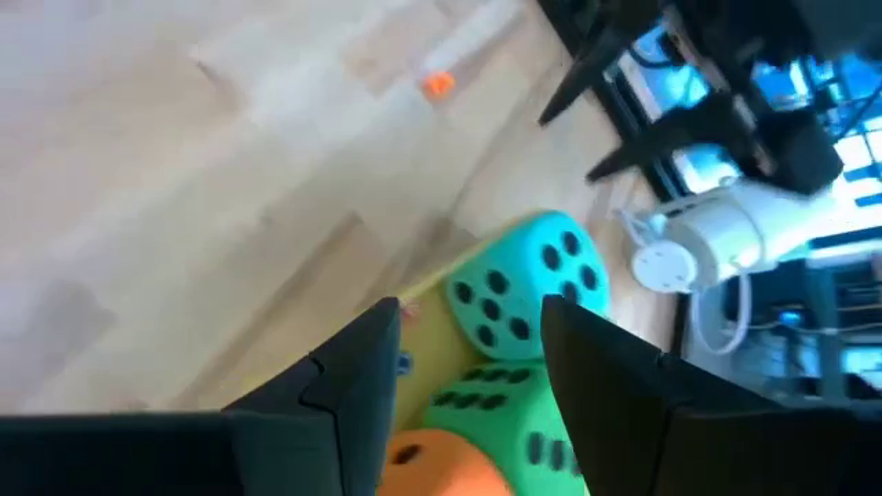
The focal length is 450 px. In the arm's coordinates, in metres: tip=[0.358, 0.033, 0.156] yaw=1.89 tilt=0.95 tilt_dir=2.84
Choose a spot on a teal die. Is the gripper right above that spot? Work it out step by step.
Teal die: pixel (540, 262)
Going straight down, the gripper lands at: (250, 375)
Error right in the image: about 0.135 m
Error up in the image: about 0.069 m
Image right, in the arm's axes = (cos(yaw), sin(yaw)) = (cos(1.89), sin(1.89)) = (-0.314, 0.949)
Image up, in the arm's axes = (-sin(yaw), cos(yaw)) = (-0.949, -0.314)
Move = error right * image right + error up * image up = 0.135 * (-0.314, 0.949) + 0.069 * (-0.949, -0.314) = (-0.108, 0.106) m
New position = tip + move = (0.358, 0.033) + (-0.108, 0.106) = (0.250, 0.139) m
Length of the move = sqrt((-0.108)^2 + 0.106^2) = 0.151 m
Lined up (within 0.02 m)? 0.151 >= 0.02, so no
